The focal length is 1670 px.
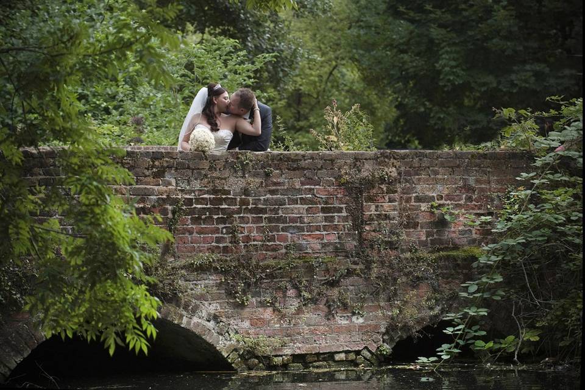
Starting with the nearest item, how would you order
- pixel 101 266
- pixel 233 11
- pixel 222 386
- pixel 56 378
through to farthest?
pixel 101 266 < pixel 222 386 < pixel 56 378 < pixel 233 11

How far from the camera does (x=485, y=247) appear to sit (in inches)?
654

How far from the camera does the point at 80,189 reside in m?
10.9

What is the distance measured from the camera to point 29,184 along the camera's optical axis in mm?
14695

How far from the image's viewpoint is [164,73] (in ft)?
35.7

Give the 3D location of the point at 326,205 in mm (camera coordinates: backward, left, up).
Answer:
(-16260, -329, -104)

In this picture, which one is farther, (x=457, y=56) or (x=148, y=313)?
(x=457, y=56)

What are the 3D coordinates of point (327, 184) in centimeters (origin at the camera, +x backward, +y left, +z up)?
(-1628, -34, 10)

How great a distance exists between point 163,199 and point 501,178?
3.83 meters

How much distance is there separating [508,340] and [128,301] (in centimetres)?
577

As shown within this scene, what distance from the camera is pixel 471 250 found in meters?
17.0

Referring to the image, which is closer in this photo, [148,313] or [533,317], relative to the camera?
[148,313]

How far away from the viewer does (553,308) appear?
1581 cm

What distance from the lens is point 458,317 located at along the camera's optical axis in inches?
659

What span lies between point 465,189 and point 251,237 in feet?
8.22

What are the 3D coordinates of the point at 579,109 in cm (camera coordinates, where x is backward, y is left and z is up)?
(-1703, -292, 86)

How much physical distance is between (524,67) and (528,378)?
2254 cm

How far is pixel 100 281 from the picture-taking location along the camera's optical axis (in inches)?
429

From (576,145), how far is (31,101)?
23.7 feet

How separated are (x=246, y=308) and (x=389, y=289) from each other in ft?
5.28

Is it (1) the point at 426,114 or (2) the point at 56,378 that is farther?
(1) the point at 426,114

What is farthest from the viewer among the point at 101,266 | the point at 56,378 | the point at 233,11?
the point at 233,11

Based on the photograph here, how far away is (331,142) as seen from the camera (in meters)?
17.9
